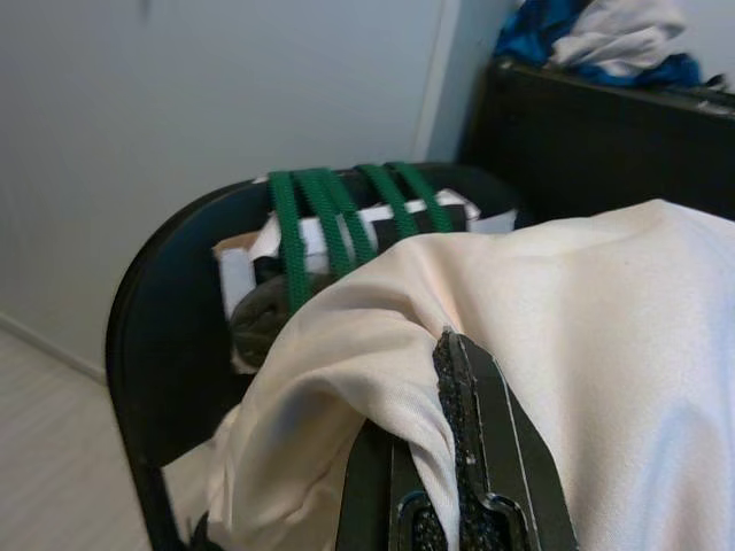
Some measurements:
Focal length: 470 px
> Along the viewing direction, how far away is the white box seen at (379, 225), in centimetres? Digits only.
36.0
> Give me the depth of the point at (319, 106). (in centimetres) Digits only.
49.1
> Depth reading at the point at (326, 179), in centimetres? Digits only.
36.3
> 3 cm — is the point at (366, 479) closer than that to the camera? (yes/no)
no
> From where this photo was taken, how far away is the point at (464, 189), in centimetres? Digits only.
42.2
> How much larger is the depth of the point at (728, 269) than that of the point at (683, 410), in centimetres? Digits only.
4.6
> Guess how far the point at (340, 46) is from the lens. (in centimetres) Digits only.
45.4
> Roughly how far is the point at (464, 189) from the white box seen at (379, 225) in the actual scene, in centimetres? Digits only.
10.7
